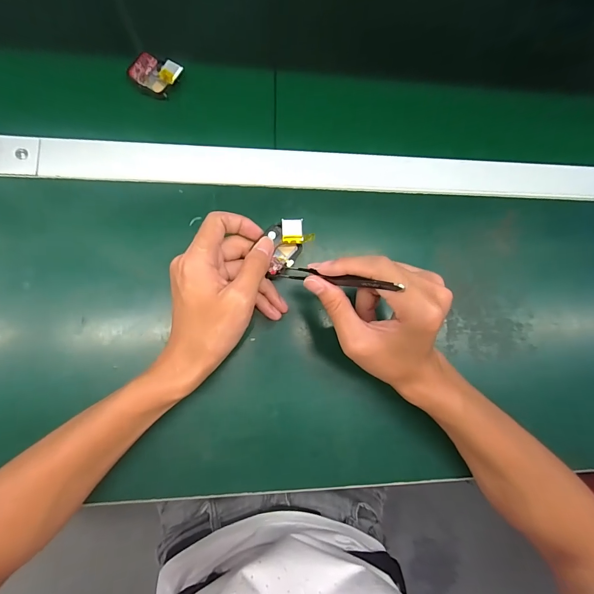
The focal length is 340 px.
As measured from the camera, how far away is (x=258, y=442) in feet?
1.08

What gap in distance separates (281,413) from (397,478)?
133mm

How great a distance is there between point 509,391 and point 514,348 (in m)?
0.05

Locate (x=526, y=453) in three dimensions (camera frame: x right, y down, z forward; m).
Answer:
(0.202, 0.138, 0.300)

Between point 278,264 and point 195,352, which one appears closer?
point 195,352

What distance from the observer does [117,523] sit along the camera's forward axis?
0.99 meters

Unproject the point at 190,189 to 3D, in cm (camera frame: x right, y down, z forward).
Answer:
(-10.7, -10.8, 34.0)

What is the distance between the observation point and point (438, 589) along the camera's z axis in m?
0.99

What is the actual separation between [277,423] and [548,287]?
33.8 cm

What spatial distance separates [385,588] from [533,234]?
0.40 m

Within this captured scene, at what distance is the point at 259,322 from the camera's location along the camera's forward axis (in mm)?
337

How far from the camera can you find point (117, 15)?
63.1 cm

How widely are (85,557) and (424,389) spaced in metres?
1.12

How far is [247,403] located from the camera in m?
0.33

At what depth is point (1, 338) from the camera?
309 mm

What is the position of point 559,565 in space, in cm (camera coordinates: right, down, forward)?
(22.5, 23.1, 29.2)

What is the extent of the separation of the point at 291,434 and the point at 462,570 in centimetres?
104.9

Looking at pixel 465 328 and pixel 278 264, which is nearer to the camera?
pixel 278 264

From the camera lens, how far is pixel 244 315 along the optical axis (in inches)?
10.58

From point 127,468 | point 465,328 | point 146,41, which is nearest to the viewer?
point 127,468

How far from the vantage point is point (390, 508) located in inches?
40.29

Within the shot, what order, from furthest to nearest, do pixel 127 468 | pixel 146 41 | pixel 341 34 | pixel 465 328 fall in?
pixel 341 34 → pixel 146 41 → pixel 465 328 → pixel 127 468

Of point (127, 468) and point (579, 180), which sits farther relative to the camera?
point (579, 180)
